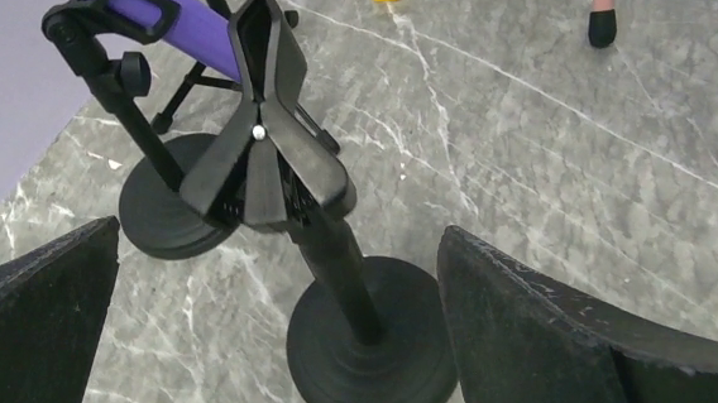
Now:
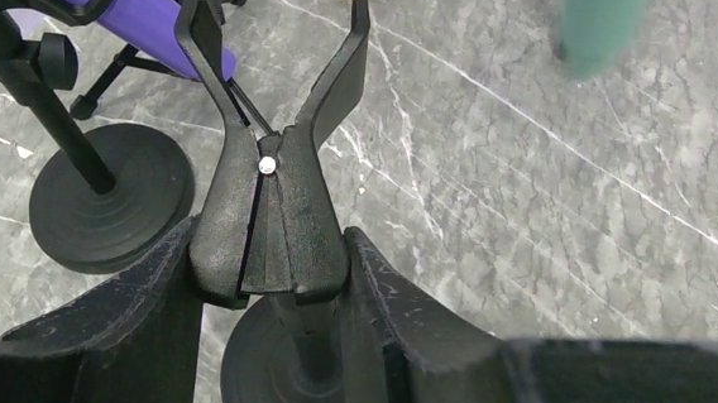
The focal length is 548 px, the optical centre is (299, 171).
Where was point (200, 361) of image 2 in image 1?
[259, 327]
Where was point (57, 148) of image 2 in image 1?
[140, 156]
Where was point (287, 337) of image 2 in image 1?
[336, 304]
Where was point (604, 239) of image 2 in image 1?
[635, 206]
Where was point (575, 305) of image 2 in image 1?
[606, 267]
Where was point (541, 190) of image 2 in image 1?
[572, 166]
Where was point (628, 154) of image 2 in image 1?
[660, 127]
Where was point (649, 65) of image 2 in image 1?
[681, 43]
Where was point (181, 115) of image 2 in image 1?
hidden
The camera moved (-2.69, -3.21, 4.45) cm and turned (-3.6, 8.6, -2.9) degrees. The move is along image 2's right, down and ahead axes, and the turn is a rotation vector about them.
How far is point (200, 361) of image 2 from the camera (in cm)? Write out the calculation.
Match in image 1: (259, 327)
Lens distortion: small
Corrected for the turn = (259, 327) rotated by (3.6, -8.6, 2.9) degrees = (169, 289)
Parallax in y = 289 - 361 = -72 px
Pixels from centre = 289 - 171 = 118 px
Depth = (focal length * move down - pixels from centre * move ahead) / parallax = (548 * (-3.21) - 118 * 4.45) / (-72) = (-1759.08 - 525.1) / (-72) = -2284.18 / (-72) = 31.7 cm
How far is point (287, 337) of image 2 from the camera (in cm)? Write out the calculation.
Match in image 1: (336, 304)
Lens distortion: small
Corrected for the turn = (336, 304) rotated by (3.6, -8.6, 2.9) degrees = (248, 268)
Parallax in y = 268 - 337 = -69 px
Pixels from centre = 268 - 171 = 97 px
Depth = (focal length * move down - pixels from centre * move ahead) / parallax = (548 * (-3.21) - 97 * 4.45) / (-69) = (-1759.08 - 431.65) / (-69) = -2190.73 / (-69) = 31.7 cm
